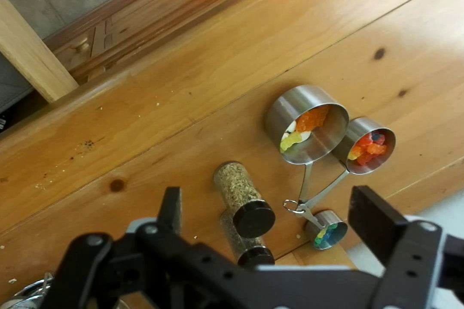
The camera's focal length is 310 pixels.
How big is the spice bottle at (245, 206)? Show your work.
Real size ≈ 9.6 cm
Endpoints: (219, 166), (263, 234)
Size in pixels = √((263 - 219)² + (234 - 166)²) = 81 px
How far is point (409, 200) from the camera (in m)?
0.534
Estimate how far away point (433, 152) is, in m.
0.483
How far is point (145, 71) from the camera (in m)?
0.305
